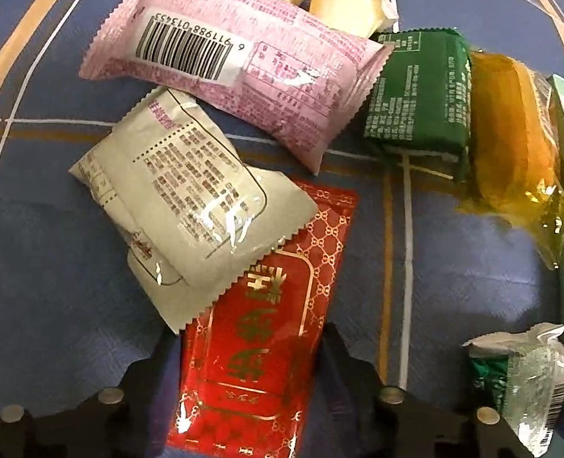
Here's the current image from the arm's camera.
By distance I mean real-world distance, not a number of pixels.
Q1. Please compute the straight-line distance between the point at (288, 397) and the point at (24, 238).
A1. Approximately 12.6 cm.

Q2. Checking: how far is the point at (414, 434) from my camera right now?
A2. Approximately 6.2 cm.

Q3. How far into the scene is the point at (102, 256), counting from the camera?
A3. Approximately 11.8 cm.

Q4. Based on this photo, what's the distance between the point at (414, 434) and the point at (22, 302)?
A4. Approximately 14.8 cm.

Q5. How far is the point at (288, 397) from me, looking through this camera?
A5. Approximately 10.0 cm.

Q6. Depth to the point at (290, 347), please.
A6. Approximately 10.3 cm.

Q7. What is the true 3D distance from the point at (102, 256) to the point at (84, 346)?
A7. Approximately 3.7 cm.

